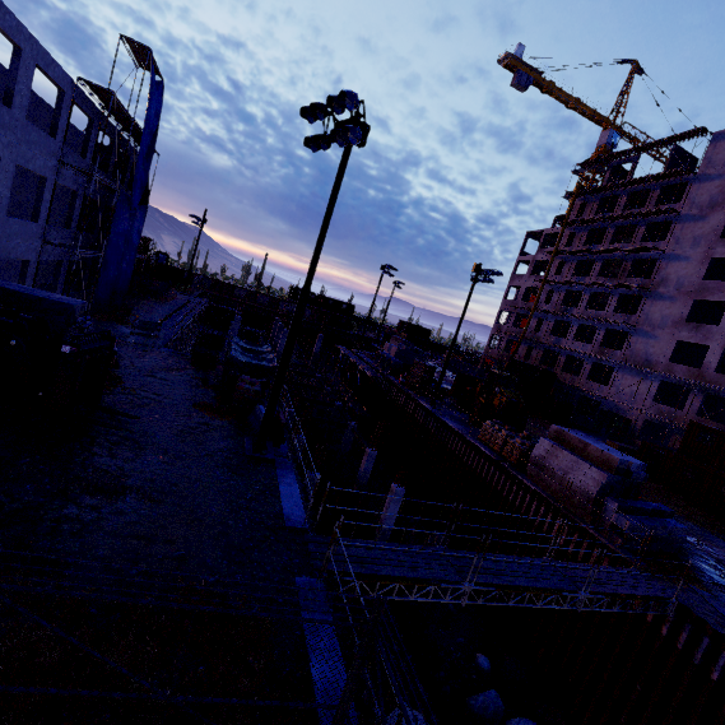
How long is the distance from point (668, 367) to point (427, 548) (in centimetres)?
3854

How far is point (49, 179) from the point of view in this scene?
19661mm

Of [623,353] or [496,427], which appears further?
[623,353]

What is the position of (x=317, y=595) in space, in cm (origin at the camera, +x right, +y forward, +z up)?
(-91, 838, -474)

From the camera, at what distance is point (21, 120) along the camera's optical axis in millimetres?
16289

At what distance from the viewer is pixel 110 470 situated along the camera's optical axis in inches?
407

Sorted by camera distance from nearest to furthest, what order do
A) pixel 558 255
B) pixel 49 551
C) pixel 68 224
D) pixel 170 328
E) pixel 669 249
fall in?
pixel 49 551 → pixel 68 224 → pixel 170 328 → pixel 669 249 → pixel 558 255

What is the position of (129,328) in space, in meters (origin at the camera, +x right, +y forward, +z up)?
(-14.86, 26.12, 2.21)

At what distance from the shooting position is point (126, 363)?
18934mm

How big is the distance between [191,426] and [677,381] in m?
41.8

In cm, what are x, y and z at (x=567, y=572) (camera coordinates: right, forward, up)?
(625, 1245, -640)

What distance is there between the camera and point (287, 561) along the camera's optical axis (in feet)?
30.0

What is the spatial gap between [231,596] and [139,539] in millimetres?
2293

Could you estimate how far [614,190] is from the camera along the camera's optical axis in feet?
161

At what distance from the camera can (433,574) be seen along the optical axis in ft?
33.9

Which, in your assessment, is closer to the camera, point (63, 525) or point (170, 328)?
point (63, 525)

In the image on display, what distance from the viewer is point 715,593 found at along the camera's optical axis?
14.4 metres

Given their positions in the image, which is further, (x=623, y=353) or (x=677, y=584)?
(x=623, y=353)

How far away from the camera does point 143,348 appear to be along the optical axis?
22.2m

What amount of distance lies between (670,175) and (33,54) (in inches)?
2066

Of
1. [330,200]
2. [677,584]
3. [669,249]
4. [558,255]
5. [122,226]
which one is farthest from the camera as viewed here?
[558,255]

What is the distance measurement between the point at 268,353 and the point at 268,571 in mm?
15344

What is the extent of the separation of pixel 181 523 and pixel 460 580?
6.92 metres
